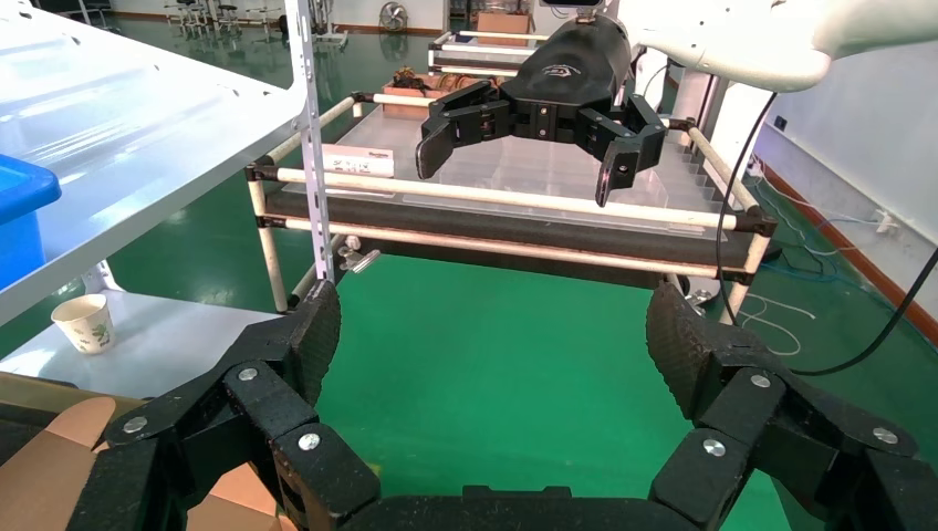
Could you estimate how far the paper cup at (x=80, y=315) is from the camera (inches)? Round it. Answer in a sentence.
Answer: The distance between the lens and the paper cup at (x=80, y=315) is 30 inches.
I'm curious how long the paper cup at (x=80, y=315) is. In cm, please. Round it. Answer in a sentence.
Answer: The longest side of the paper cup at (x=80, y=315) is approximately 9 centimeters.
